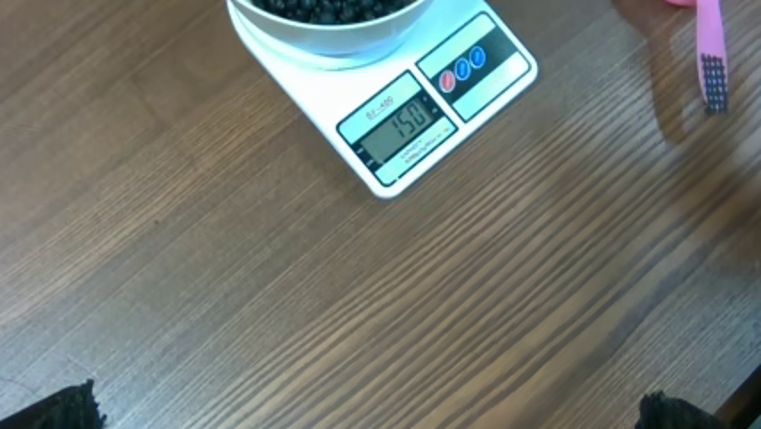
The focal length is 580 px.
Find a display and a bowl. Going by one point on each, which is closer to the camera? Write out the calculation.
Display: pixel (409, 120), depth ≈ 39.7 cm
Bowl: pixel (335, 45), depth ≈ 34.9 cm
Comparison: 34.9 < 39.7
Closer: bowl
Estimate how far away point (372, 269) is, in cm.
39.3
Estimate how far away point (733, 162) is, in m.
0.42
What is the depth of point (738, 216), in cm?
41.5
